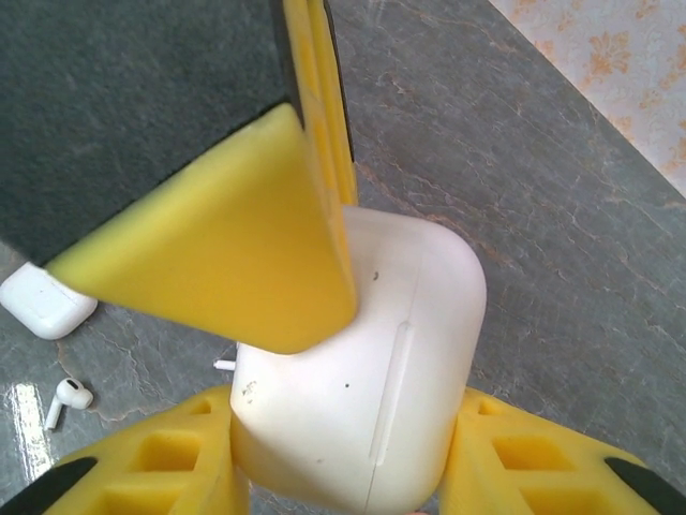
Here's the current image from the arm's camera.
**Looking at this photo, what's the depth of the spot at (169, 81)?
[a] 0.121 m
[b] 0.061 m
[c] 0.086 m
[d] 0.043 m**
d

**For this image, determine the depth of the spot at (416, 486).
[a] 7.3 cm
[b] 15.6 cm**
a

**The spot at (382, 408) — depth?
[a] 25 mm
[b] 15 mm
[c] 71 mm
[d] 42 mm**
c

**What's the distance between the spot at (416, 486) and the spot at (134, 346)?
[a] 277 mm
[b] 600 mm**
a

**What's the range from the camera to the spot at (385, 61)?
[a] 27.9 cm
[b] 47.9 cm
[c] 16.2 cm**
b

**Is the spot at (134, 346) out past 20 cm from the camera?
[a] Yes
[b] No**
a

